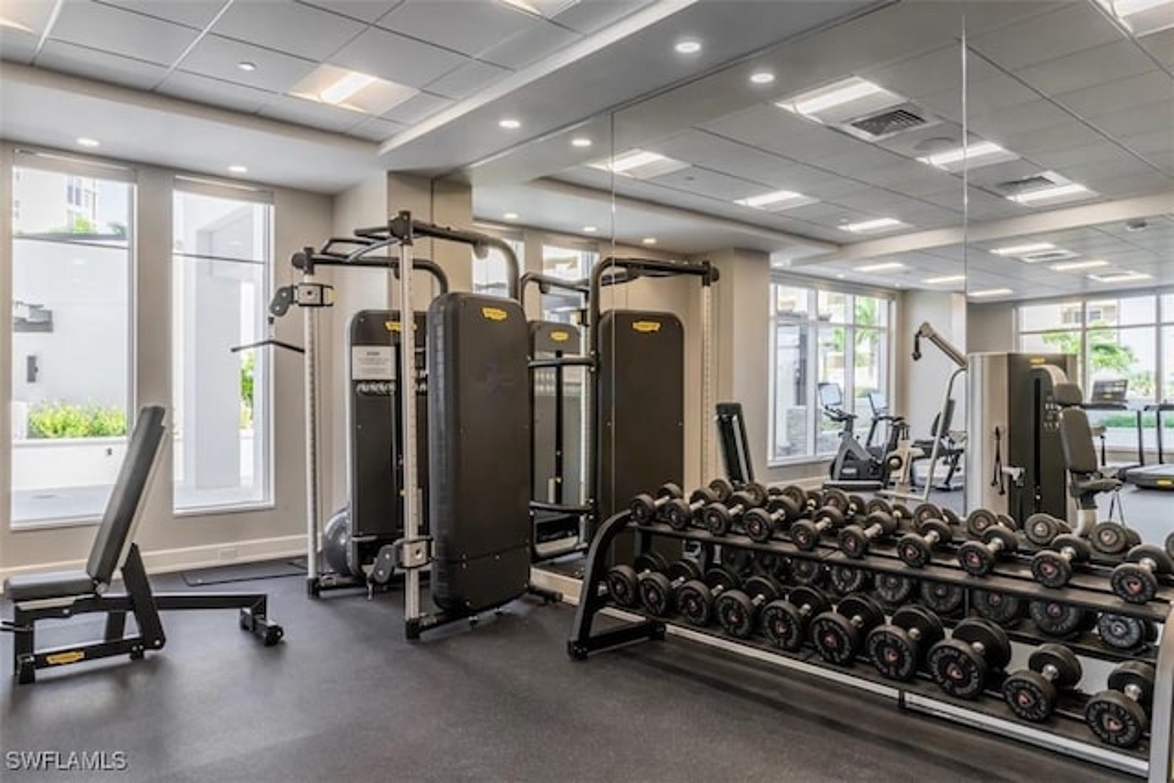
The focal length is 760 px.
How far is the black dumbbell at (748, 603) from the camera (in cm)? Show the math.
Endpoints: (763, 576), (725, 633)
Actual size ≈ 30.9 cm
Size in pixels = sqrt((763 - 725)^2 + (633 - 576)^2) = 69 px
Depth = focal length * actual size / size in pixels = 760 * 30.9 / 69 = 340.3 cm
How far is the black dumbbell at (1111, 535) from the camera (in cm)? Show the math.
Endpoints: (1088, 539), (1140, 539)
Actual size ≈ 19.2 cm
Size in pixels = 1140 - 1088 = 52 px
Depth = focal length * actual size / size in pixels = 760 * 19.2 / 52 = 280.6 cm
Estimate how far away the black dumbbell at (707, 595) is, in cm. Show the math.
Endpoints: (719, 567), (687, 622)
Actual size ≈ 30.4 cm
Size in pixels = sqrt((719 - 687)^2 + (622 - 567)^2) = 64 px
Depth = focal length * actual size / size in pixels = 760 * 30.4 / 64 = 361.0 cm
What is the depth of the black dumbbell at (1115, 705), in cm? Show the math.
Endpoints: (1125, 661), (1125, 749)
Actual size ≈ 27.0 cm
Size in pixels = 749 - 661 = 88 px
Depth = focal length * actual size / size in pixels = 760 * 27.0 / 88 = 233.2 cm
